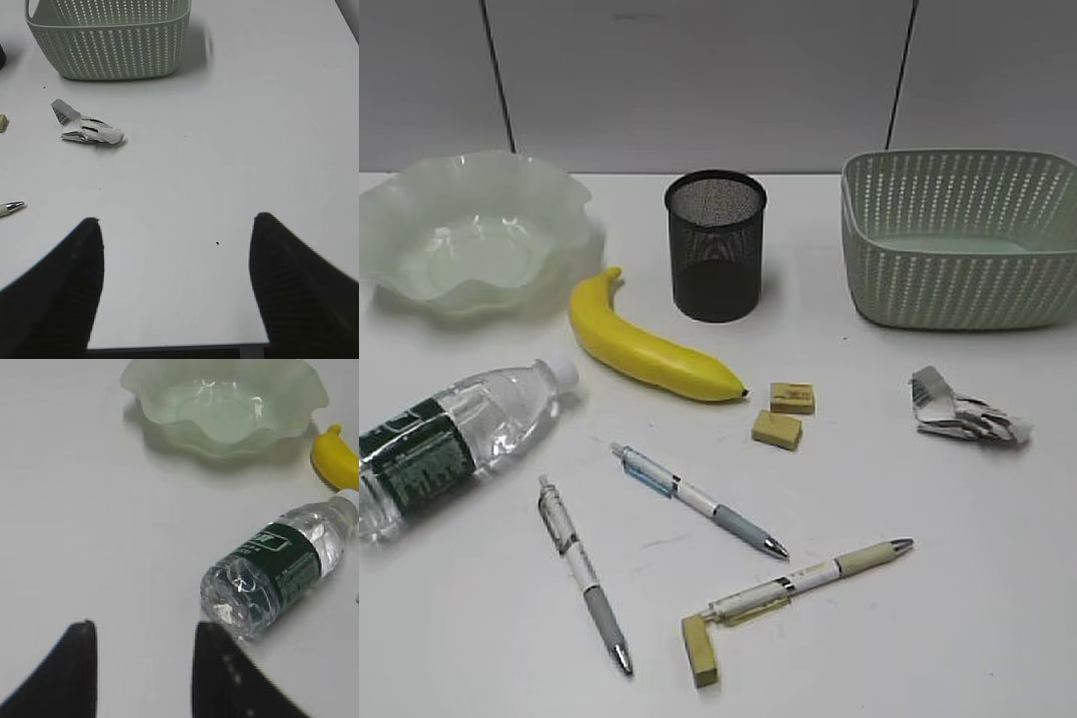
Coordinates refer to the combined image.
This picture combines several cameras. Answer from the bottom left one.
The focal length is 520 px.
For the bottle near column 280, row 563, is its width over 70 mm?
Answer:
no
Find the depth of the bottle near column 280, row 563.
Answer:
378 mm
